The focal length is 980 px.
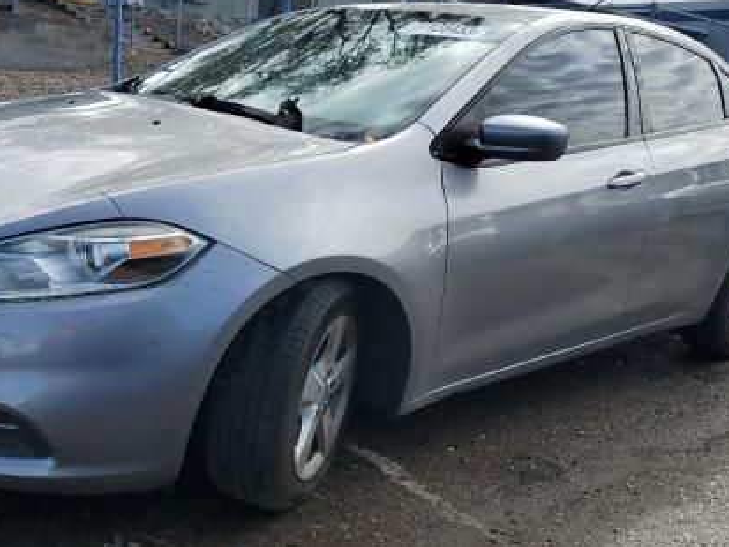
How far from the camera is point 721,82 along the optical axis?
15.7 feet

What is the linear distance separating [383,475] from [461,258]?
0.80m

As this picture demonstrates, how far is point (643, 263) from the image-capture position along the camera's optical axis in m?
4.02

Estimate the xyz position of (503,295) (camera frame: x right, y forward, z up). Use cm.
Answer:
(47, 335, -7)

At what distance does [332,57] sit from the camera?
12.1 ft

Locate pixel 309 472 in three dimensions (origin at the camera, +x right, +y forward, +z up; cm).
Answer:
(-17, 297, -60)

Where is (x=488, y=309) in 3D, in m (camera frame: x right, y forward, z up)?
(0.41, 3.31, -0.12)

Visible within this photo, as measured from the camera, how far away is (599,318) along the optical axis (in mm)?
3895

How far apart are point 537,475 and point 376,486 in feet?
2.04

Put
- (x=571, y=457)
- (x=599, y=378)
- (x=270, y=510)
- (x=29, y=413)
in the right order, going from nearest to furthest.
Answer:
1. (x=29, y=413)
2. (x=270, y=510)
3. (x=571, y=457)
4. (x=599, y=378)

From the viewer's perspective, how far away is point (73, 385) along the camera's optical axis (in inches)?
92.5

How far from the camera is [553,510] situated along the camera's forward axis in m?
3.25

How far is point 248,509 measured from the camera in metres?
2.92

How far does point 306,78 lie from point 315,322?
1.19 metres

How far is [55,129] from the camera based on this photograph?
3066 mm

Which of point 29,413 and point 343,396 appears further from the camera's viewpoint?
point 343,396

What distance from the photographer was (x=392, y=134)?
312 cm

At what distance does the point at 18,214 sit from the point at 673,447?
268 centimetres

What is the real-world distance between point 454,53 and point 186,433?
5.75 ft

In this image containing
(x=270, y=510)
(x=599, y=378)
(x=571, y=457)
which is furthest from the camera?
(x=599, y=378)

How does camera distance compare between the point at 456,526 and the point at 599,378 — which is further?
the point at 599,378

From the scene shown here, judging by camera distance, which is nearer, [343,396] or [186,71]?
[343,396]

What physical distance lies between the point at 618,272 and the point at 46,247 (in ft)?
7.58
